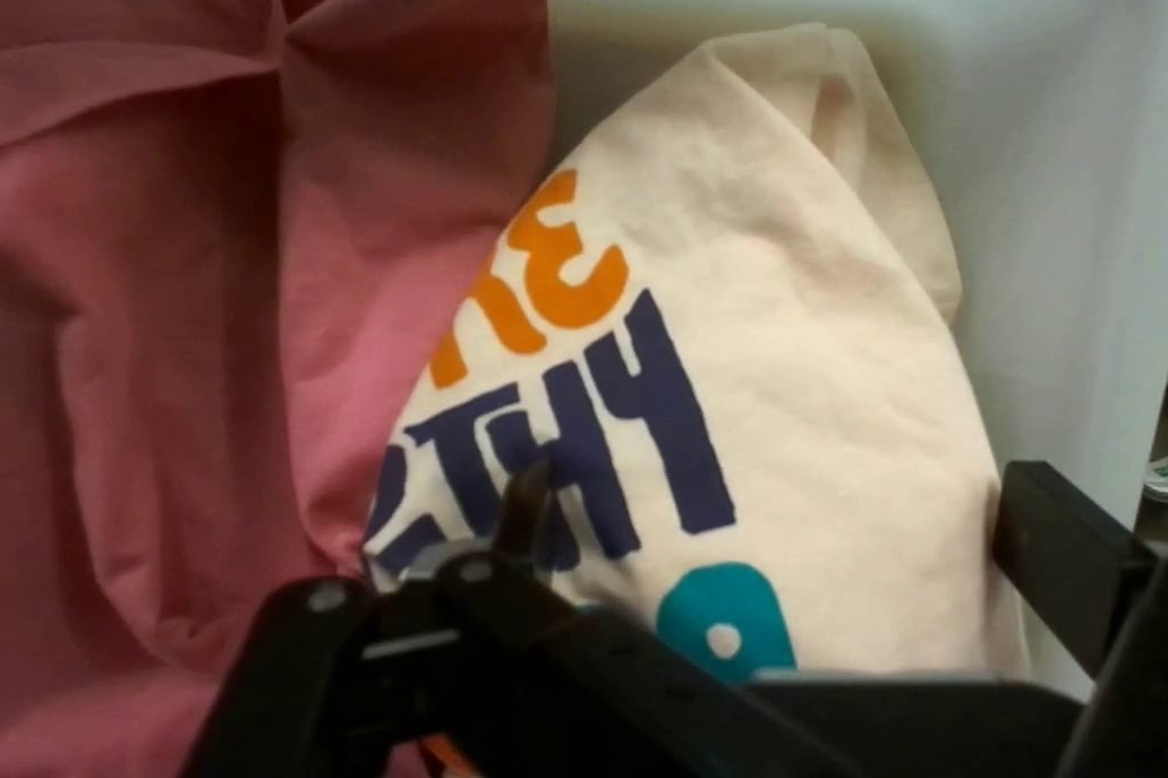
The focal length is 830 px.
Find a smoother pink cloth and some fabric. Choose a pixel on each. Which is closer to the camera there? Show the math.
Smoother pink cloth: pixel (218, 156), depth ≈ 20.7 cm
Fabric: pixel (696, 345), depth ≈ 16.3 cm
Comparison: 16.3 < 20.7
Closer to the camera: fabric
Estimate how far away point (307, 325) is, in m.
0.209
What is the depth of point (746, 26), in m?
0.228
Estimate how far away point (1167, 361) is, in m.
0.161
